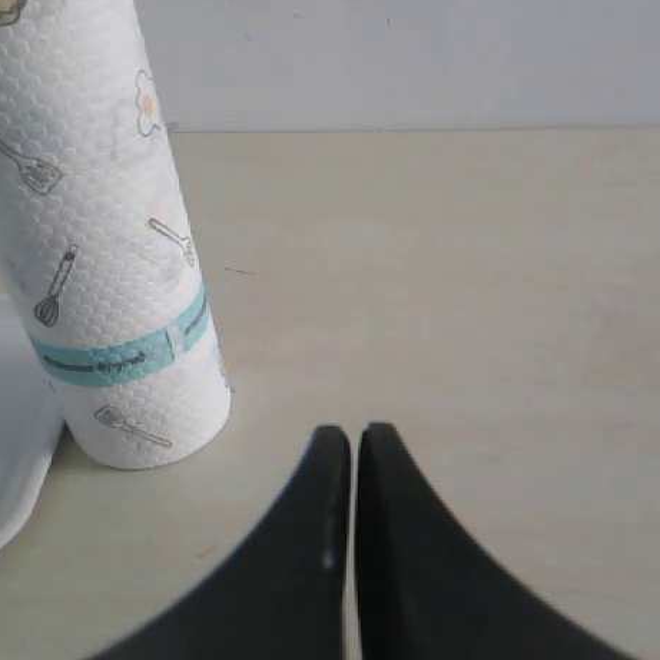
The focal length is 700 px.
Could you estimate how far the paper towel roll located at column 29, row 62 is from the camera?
The distance from the camera to the paper towel roll located at column 29, row 62 is 23.0 cm.

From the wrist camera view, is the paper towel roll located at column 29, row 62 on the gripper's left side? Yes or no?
yes

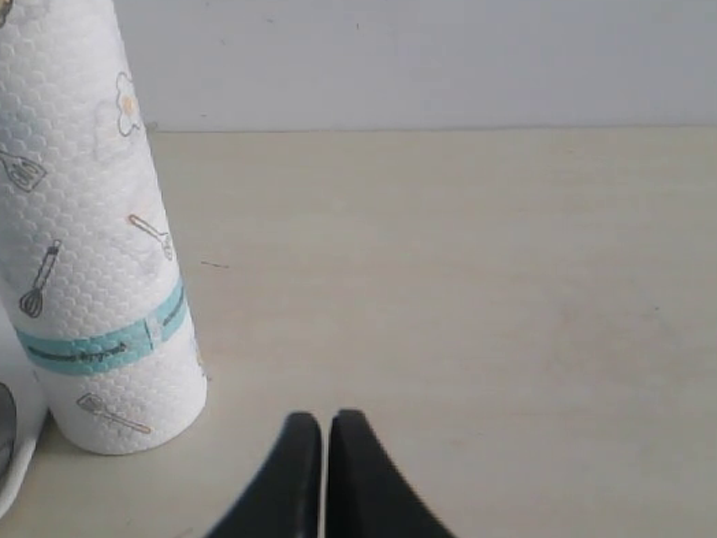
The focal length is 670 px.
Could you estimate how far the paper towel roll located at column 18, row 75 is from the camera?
The distance from the camera to the paper towel roll located at column 18, row 75 is 23.2 cm.

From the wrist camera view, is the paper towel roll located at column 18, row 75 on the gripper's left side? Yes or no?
yes

